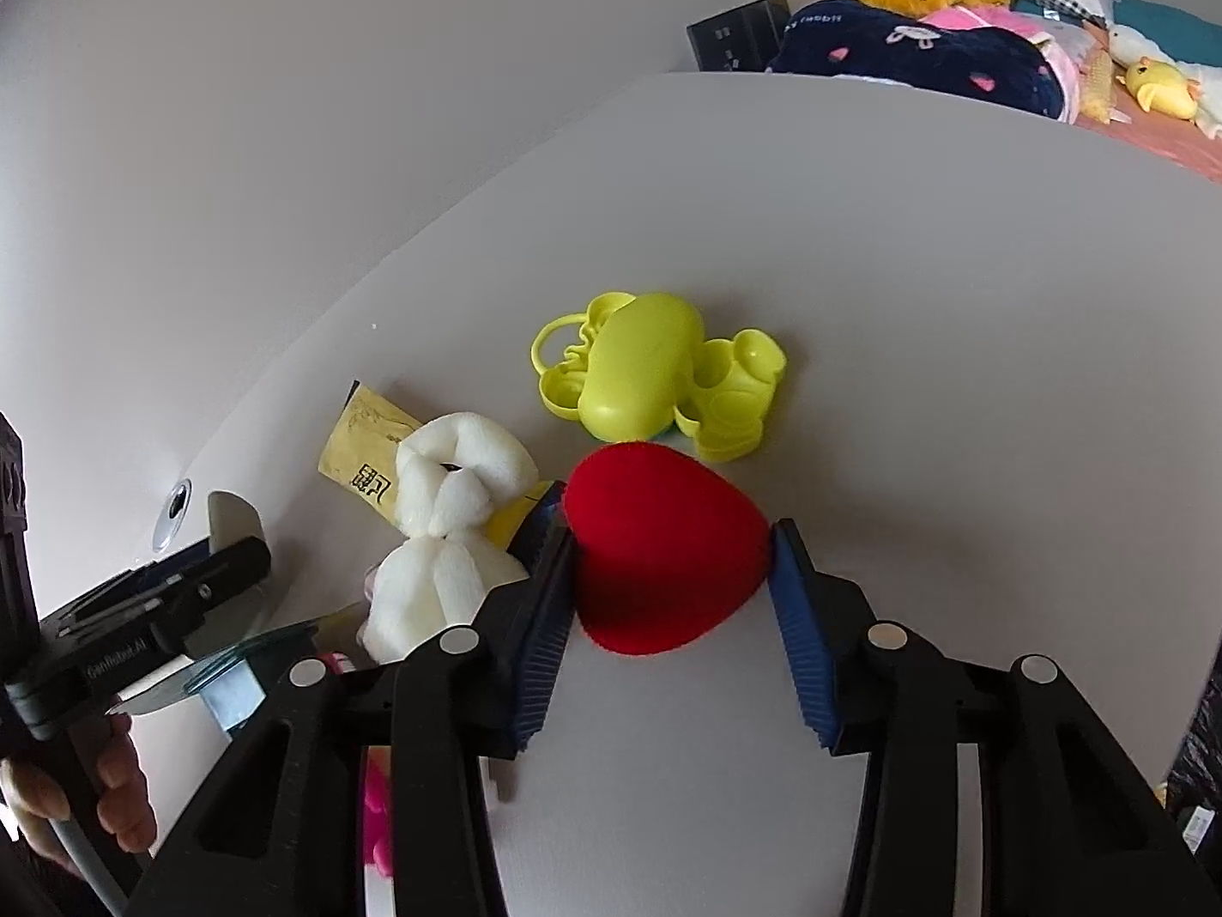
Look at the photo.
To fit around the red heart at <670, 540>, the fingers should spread 4 cm.
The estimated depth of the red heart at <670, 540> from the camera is 10 cm.
